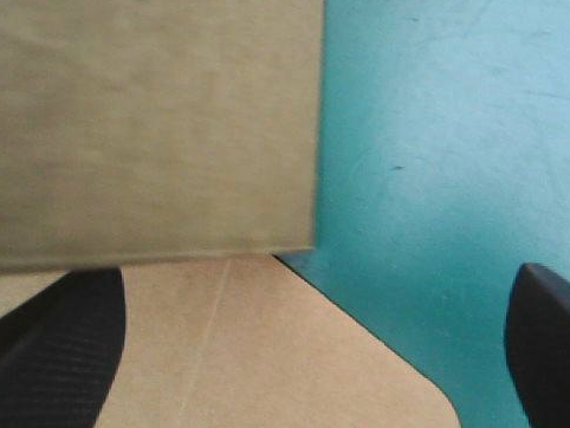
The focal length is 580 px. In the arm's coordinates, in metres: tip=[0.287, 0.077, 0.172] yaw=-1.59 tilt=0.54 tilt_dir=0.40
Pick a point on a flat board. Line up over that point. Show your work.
Flat board: pixel (265, 363)
Spot straight below the gripper: (371, 268)
Gap right in the image ≈ -0.038 m
Gap up in the image ≈ -0.035 m
Image right, in the arm's axes = (cos(yaw), sin(yaw)) = (cos(-1.59), sin(-1.59)) = (-0.019, -1.000)
Image up, in the arm's axes = (-sin(yaw), cos(yaw)) = (1.000, -0.019)
Move = gap right × image right + gap up × image up = -0.038 × (-0.019, -1.000) + (-0.035) × (1.000, -0.019) = (-0.034, 0.039) m
Target = tip + move = (0.287, 0.077) + (-0.034, 0.039) = (0.253, 0.116) m
Distance to move = √((-0.034)² + 0.039²) = 0.052 m
Lined up already (within 0.02 m)? 0.052 ≥ 0.02, so no
